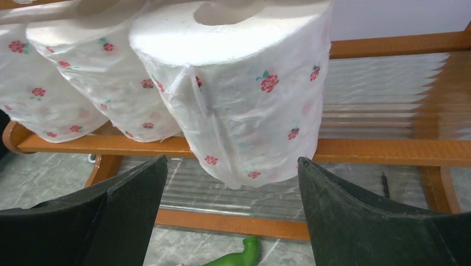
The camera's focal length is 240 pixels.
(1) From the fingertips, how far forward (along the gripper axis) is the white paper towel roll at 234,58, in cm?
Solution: 0.6 cm
